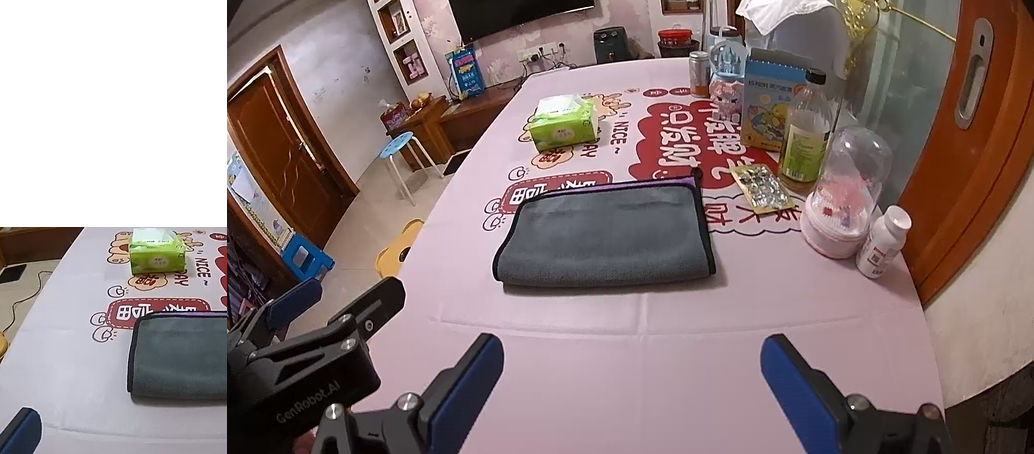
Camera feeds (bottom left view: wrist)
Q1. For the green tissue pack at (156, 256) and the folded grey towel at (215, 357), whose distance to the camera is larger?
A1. It would be the green tissue pack.

